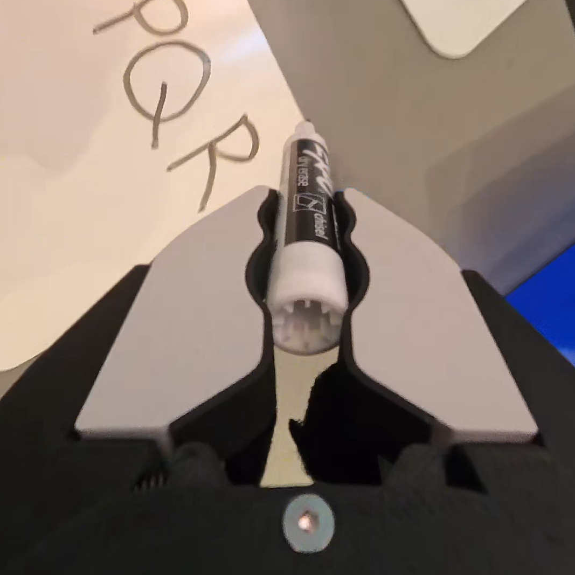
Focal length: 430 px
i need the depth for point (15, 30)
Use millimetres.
212 mm
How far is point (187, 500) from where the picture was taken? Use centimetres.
5.7 cm
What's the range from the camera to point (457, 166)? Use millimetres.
316 mm
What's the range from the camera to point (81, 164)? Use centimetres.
23.5 cm
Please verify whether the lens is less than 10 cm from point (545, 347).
yes
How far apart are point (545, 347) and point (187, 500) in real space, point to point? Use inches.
2.5 in
